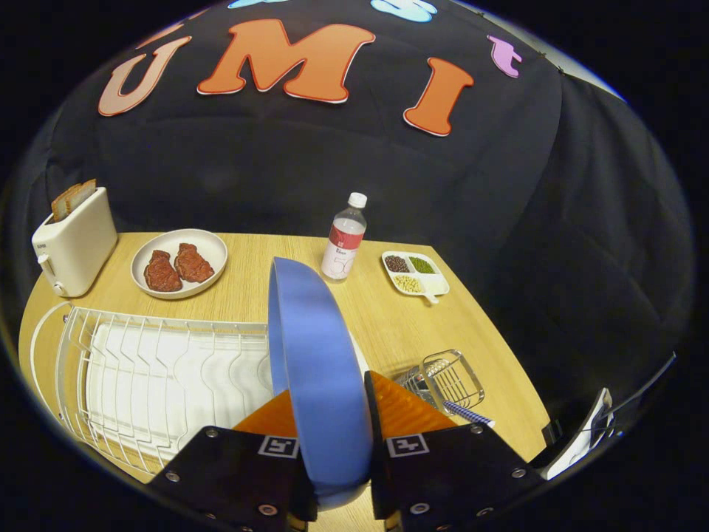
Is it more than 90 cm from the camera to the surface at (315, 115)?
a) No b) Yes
a
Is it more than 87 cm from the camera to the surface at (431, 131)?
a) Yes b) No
b
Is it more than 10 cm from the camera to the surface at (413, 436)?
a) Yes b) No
b
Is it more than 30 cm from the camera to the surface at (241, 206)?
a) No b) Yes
b
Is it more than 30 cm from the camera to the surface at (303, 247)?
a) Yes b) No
a
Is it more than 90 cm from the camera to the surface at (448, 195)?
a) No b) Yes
a
